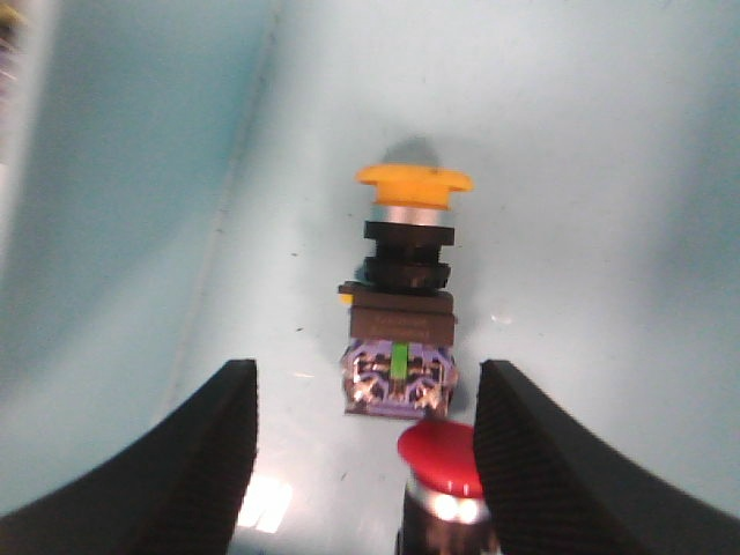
Depth of point (295,49) from the viewer?
1) 212 mm 2) 392 mm 3) 115 mm
1
So how far away from us is point (153,415) in this picture?
1) 350 mm 2) 210 mm 3) 975 mm 4) 584 mm
2
How much farther from the camera is point (466,228) than point (22,61)?
1) 191 mm 2) 102 mm
2
Estimate depth: point (488,184).
1) 211 mm 2) 441 mm
1
What's the depth of point (309,235) in this frame?
1) 215 mm 2) 107 mm
1
what is distance of point (690,149) to the camera
1) 444 mm 2) 207 mm 3) 97 mm
2
